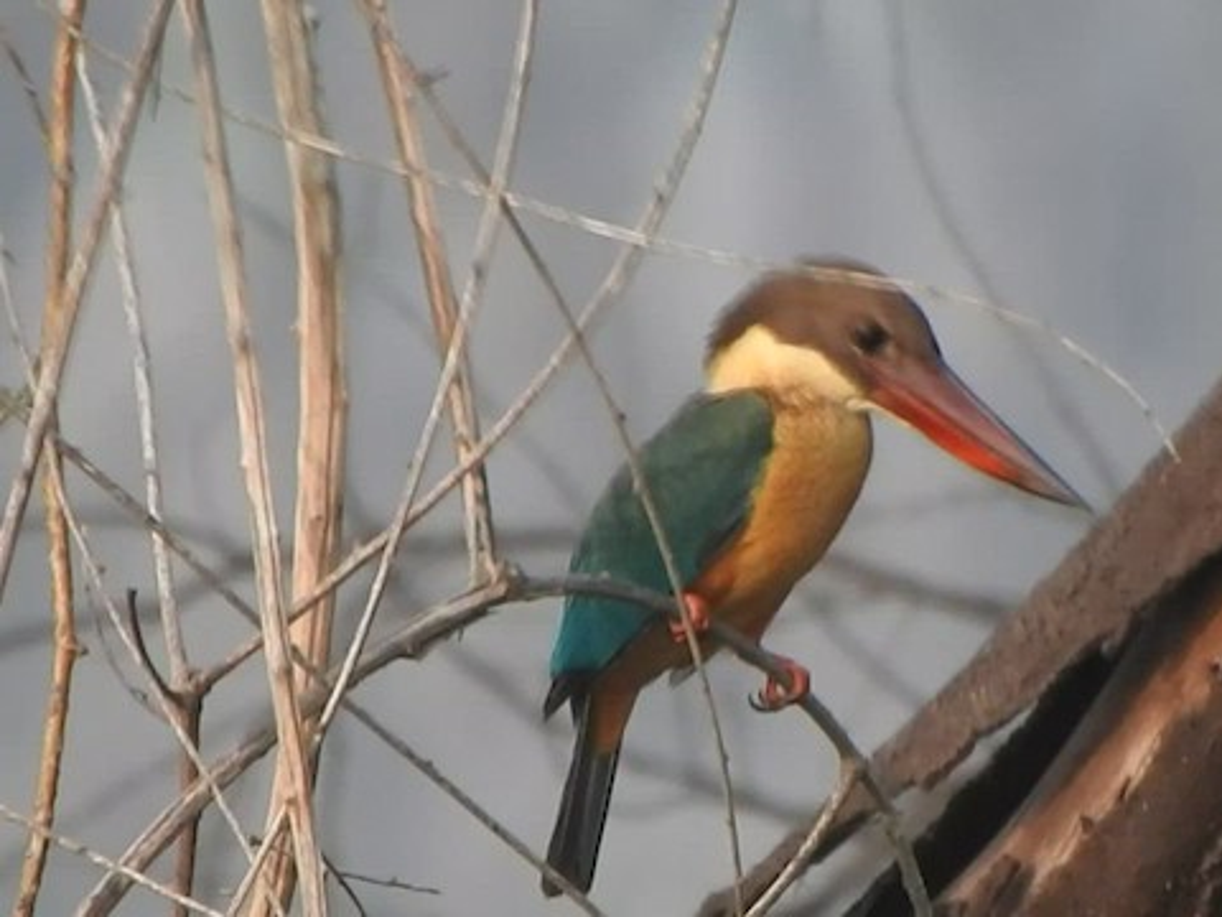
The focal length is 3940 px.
1. Please report the distance between the lens and the kingfisher located at (752, 500). (in m) Round it.
1.4 metres
